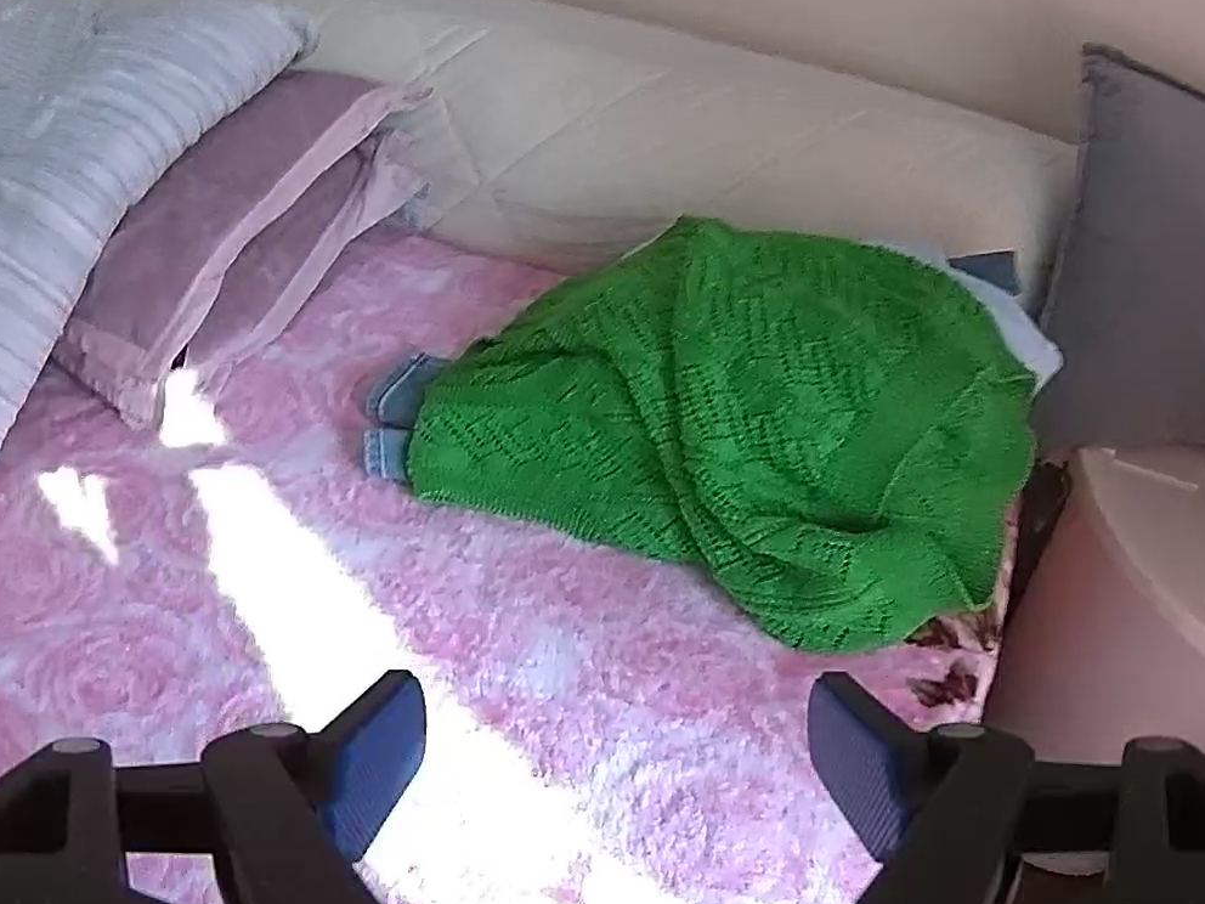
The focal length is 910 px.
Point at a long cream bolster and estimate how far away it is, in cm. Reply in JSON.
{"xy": [697, 119], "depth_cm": 89.1}
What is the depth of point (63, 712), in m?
0.572
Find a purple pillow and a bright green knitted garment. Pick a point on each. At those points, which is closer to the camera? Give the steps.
Purple pillow: pixel (236, 229), depth ≈ 79.5 cm
Bright green knitted garment: pixel (734, 423), depth ≈ 68.9 cm
Compare the depths: 68.9 < 79.5
Answer: bright green knitted garment
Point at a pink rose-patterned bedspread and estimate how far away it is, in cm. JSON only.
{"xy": [151, 642], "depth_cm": 63.1}
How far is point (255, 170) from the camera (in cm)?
82.1
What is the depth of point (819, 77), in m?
0.878
